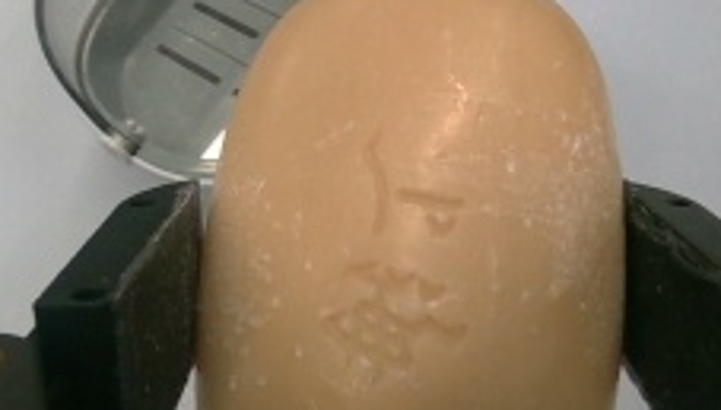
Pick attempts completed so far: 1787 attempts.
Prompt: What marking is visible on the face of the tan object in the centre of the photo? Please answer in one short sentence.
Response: The face bears engraved lines that resemble written characters.

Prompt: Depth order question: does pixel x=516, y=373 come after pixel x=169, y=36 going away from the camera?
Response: no

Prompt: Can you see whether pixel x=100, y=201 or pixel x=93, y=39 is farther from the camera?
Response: pixel x=100, y=201

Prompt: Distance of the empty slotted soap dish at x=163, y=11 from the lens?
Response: 19.7 cm

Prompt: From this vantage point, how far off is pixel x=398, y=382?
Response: 7.5 cm

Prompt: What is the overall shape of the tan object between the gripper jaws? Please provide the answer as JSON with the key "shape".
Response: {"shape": "rounded oblong"}

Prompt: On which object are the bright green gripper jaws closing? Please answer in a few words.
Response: A tan object, but the jaws are black.

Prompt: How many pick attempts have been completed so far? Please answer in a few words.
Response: 1787 attempts

